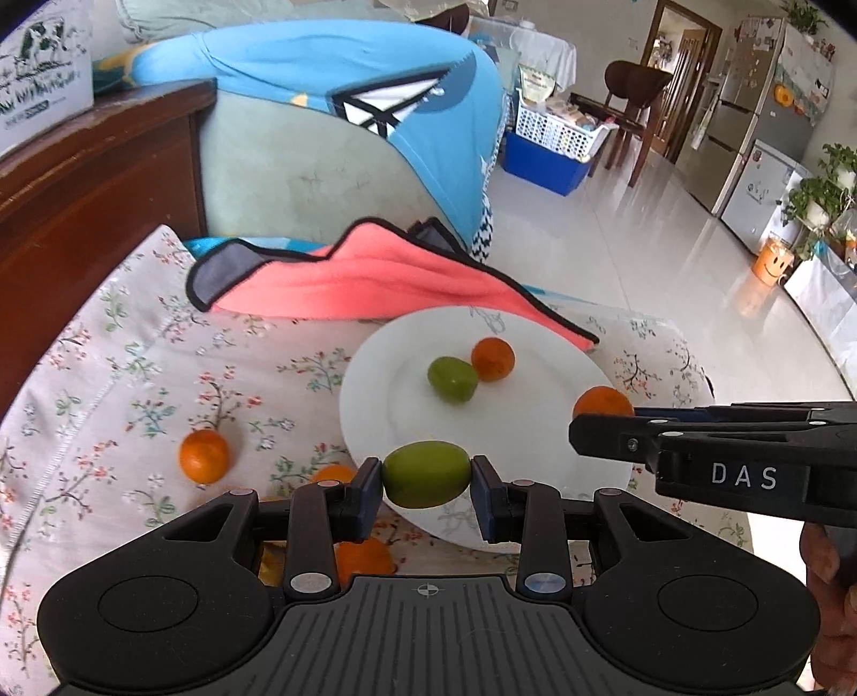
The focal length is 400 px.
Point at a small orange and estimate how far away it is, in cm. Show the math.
Location: (493, 359)
Opposite edges: (483, 339), (503, 379)
Apparent size = √((503 - 483)² + (379 - 339)²) = 45 px
Physical size ≈ 3.2 cm
Distance from the camera = focal length · physical size / apparent size = 400 · 3.2 / 45 = 28.4 cm
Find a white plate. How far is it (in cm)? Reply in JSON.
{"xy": [541, 429], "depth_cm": 26.8}
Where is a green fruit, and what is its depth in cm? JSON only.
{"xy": [427, 474], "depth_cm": 13.7}
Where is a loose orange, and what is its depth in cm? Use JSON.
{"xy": [204, 456], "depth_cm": 19.1}
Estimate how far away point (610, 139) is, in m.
2.24
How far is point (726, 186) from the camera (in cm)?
202.0
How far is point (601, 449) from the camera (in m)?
0.15
